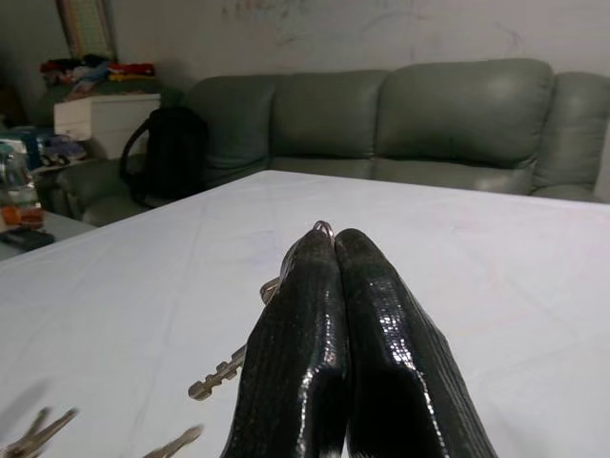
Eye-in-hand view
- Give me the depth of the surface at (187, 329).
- Around 336 mm
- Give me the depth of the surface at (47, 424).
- Around 246 mm
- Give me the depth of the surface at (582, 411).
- Around 243 mm
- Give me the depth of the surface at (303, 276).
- Around 71 mm
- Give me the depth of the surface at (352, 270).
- Around 74 mm
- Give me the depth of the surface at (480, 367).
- Around 281 mm
